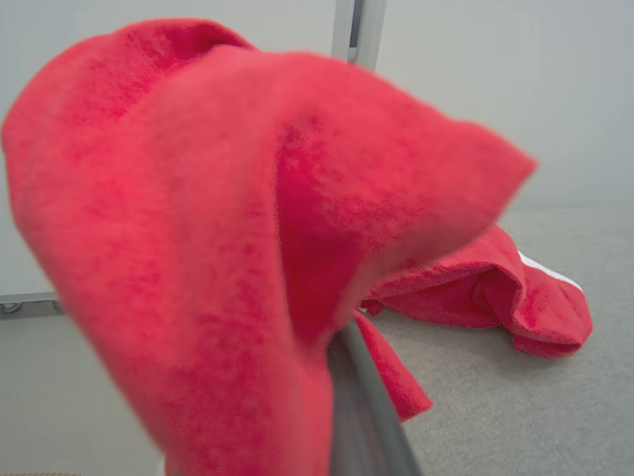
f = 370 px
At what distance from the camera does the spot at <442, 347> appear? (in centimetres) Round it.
31 cm.

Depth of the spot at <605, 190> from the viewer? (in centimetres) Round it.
97 cm.

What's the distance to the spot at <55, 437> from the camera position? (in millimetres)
525 mm.

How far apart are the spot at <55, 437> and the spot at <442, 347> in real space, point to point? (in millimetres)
582 mm.

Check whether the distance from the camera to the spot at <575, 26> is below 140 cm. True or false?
True.

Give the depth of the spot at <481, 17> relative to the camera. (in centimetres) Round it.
66 cm.

